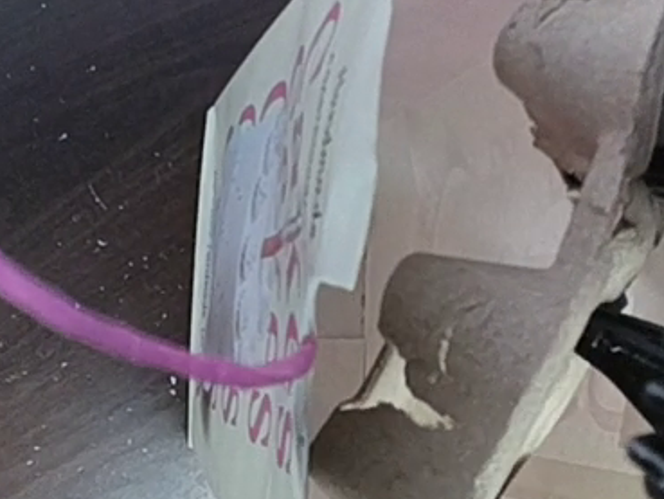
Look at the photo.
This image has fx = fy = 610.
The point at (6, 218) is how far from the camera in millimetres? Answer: Around 325 mm.
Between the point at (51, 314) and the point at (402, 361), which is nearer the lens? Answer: The point at (402, 361).
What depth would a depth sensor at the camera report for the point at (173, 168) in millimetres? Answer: Around 364 mm.
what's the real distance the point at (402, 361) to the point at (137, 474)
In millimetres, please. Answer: Around 263 mm.
